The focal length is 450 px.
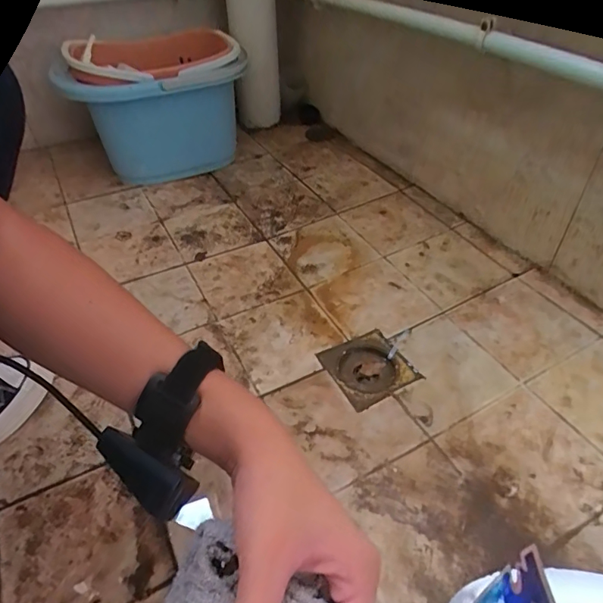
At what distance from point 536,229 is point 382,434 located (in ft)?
1.416

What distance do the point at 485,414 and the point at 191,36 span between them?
0.952m

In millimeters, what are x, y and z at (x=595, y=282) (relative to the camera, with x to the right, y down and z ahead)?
(416, -27, 643)

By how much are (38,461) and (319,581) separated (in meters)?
0.401

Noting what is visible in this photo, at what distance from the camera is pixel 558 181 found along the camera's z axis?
0.616 m

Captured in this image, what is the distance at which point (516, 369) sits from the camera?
1.926 ft

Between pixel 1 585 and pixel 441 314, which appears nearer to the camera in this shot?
pixel 1 585

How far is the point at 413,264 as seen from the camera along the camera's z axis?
73.7 cm

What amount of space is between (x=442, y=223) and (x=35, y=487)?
2.324 ft

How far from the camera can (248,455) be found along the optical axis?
0.261 meters

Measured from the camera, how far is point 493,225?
77.7cm

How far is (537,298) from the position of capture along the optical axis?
0.676 metres

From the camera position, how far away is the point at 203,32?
0.986 metres

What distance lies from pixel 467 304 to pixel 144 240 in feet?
1.798

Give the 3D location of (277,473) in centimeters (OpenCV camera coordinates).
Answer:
(-1.3, 9.7, 25.5)

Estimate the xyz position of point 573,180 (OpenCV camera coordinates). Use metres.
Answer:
(0.361, -0.160, 0.601)

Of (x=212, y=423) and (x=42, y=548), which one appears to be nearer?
(x=212, y=423)

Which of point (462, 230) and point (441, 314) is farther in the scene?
point (462, 230)

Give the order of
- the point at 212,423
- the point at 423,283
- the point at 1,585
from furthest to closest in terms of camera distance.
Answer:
the point at 423,283 → the point at 1,585 → the point at 212,423

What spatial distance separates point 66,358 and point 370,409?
0.361 meters

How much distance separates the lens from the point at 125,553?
441 mm

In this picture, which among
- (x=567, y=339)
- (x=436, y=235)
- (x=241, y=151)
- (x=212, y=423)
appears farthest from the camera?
(x=241, y=151)

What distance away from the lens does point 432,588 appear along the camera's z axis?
16.23 inches
